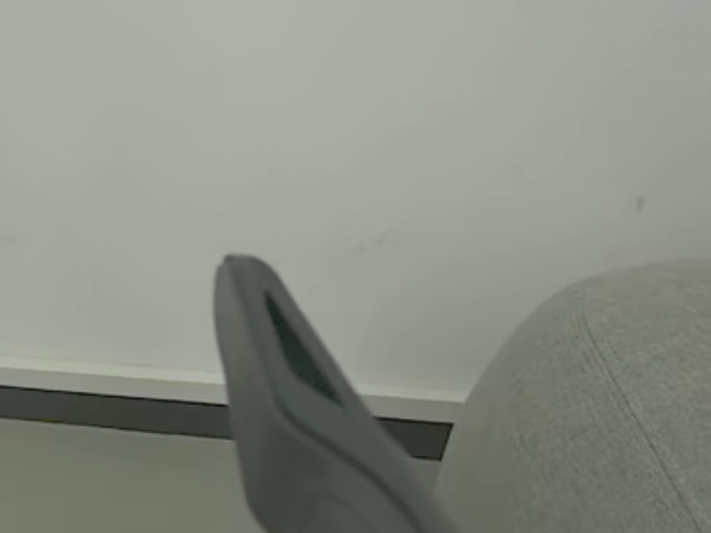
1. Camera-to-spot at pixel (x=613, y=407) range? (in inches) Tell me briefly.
Approximately 16.3 inches.
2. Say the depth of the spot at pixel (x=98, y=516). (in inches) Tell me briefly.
It's 27.9 inches away.
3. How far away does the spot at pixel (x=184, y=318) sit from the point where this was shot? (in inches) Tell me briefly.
Roughly 29.3 inches.
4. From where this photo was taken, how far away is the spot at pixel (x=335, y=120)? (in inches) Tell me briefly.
26.2 inches or so.
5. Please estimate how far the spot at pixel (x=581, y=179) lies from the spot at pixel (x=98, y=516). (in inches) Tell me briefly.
About 17.7 inches apart.
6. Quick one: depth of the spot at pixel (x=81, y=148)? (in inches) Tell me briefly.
Estimated at 25.8 inches.
